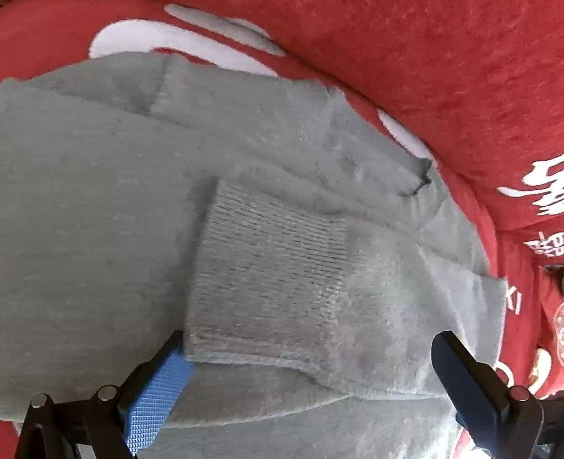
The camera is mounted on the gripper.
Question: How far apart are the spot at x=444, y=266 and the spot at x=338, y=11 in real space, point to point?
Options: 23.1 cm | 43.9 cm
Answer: 23.1 cm

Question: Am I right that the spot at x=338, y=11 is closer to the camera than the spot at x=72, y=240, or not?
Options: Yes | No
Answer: No

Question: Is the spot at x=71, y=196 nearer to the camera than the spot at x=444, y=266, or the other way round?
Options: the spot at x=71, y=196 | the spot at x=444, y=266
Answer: the spot at x=71, y=196

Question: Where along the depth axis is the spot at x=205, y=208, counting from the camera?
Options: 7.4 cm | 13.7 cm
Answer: 13.7 cm

